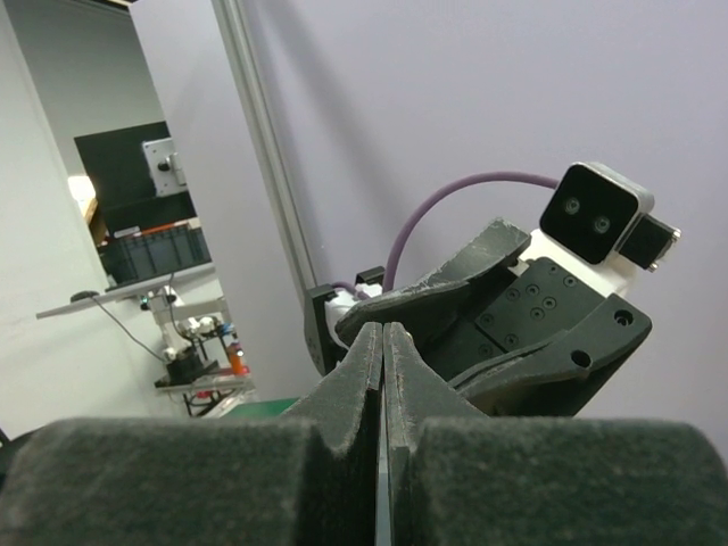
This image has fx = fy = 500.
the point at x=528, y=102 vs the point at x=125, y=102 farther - the point at x=125, y=102
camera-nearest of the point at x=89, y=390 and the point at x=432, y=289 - the point at x=432, y=289
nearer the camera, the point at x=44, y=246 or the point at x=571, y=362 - the point at x=571, y=362
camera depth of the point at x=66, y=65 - 9.7 ft
